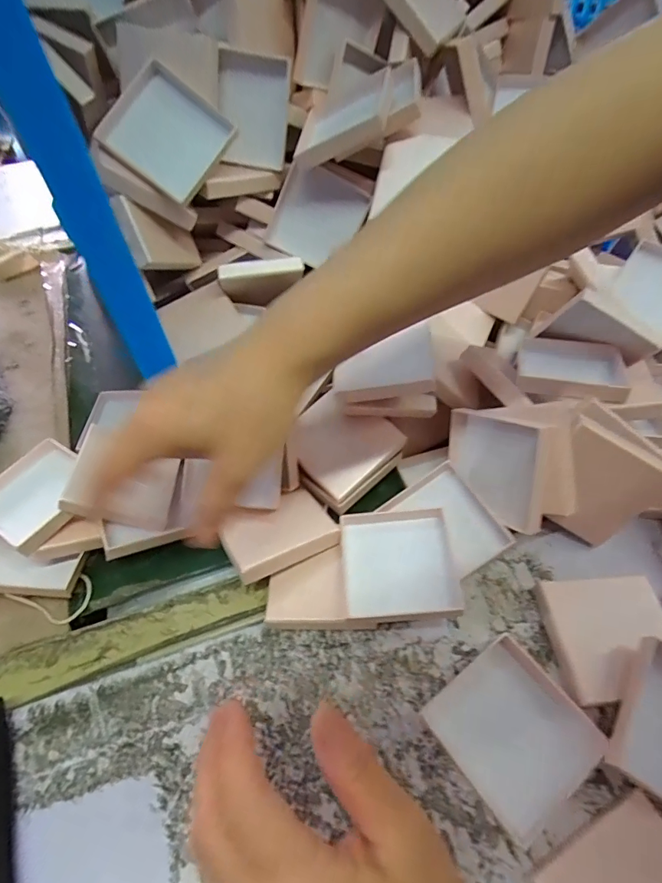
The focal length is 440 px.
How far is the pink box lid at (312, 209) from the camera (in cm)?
39.8
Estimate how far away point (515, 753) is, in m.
0.254
